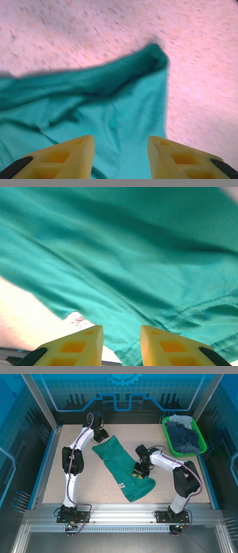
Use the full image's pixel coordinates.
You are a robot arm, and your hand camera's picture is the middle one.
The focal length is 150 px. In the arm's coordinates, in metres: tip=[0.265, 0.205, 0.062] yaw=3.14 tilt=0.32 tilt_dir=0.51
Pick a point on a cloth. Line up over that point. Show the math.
Cloth: at (130, 243)
Where the gripper would land: (137, 282)
Error right in the picture ≈ -0.007 m
Error up in the picture ≈ 0.037 m
Picture right, in the arm's axes = (cos(yaw), sin(yaw)) = (cos(3.14), sin(3.14)) = (-1.000, 0.002)
Picture up, in the arm's axes = (-sin(yaw), cos(yaw)) = (-0.002, -1.000)
Move = error right · picture right + error up · picture up = -0.007 · (-1.000, 0.002) + 0.037 · (-0.002, -1.000) = (0.007, -0.037) m
Goal = tip + move = (0.265, 0.205) + (0.007, -0.037) = (0.272, 0.168) m
Length of the move = √(0.007² + (-0.037)²) = 0.038 m
Lined up already (within 0.02 m)? 0.038 ≥ 0.02, so no
